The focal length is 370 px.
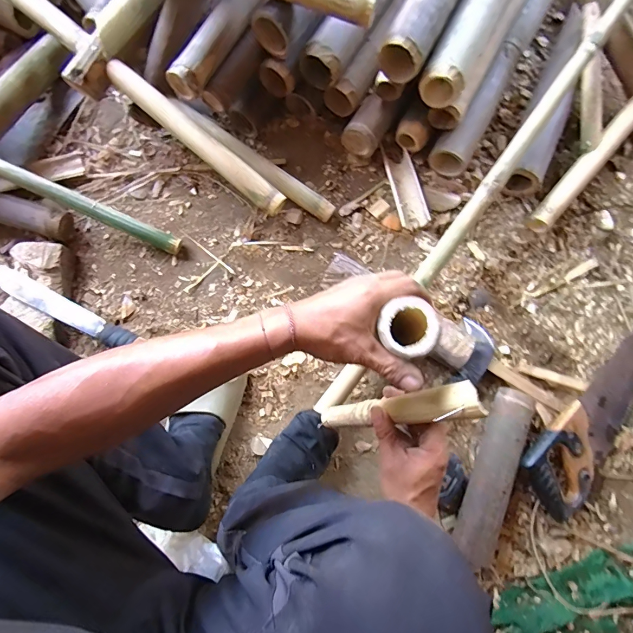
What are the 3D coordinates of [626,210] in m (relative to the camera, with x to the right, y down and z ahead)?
(0.588, -0.202, 0.704)

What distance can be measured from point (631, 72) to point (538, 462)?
72.2cm

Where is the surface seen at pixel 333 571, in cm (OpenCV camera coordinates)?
(0.8, 13.0, 18.9)

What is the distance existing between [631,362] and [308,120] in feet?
2.373

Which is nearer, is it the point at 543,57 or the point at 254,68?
the point at 254,68

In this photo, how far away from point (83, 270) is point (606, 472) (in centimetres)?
97.5

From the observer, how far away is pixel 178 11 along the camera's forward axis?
1.939 feet

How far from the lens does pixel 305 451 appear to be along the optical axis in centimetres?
54.3

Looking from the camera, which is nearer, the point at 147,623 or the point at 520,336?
the point at 147,623

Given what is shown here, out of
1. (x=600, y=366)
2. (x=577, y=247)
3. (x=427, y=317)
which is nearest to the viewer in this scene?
(x=427, y=317)

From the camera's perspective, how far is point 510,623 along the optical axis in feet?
1.812

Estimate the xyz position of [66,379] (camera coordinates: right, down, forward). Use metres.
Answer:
(-0.183, 0.046, 0.272)

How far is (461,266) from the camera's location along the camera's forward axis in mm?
685

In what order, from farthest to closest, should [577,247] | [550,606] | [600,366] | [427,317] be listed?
[577,247] > [600,366] > [550,606] > [427,317]

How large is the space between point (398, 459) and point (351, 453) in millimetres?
254

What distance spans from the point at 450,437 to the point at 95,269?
27.82 inches

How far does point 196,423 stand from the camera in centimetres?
57.3

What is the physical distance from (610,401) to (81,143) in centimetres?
106.9

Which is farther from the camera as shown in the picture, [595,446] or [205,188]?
[205,188]

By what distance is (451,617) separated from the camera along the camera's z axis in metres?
0.175

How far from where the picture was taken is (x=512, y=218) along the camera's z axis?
712 mm

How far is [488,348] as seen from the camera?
0.633m

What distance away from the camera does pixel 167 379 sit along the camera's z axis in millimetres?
288
